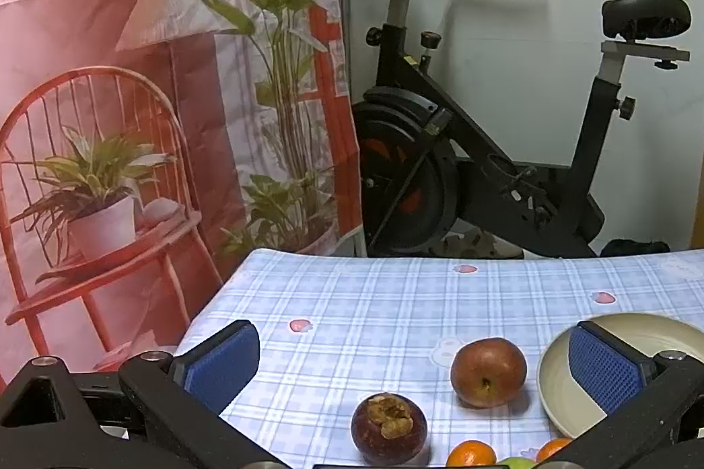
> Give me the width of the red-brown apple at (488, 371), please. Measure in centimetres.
around 7 centimetres
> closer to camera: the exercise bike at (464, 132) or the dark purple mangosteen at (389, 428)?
the dark purple mangosteen
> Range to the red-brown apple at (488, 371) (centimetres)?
around 39 centimetres
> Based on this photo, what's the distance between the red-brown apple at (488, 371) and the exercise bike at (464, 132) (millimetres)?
around 951 millimetres
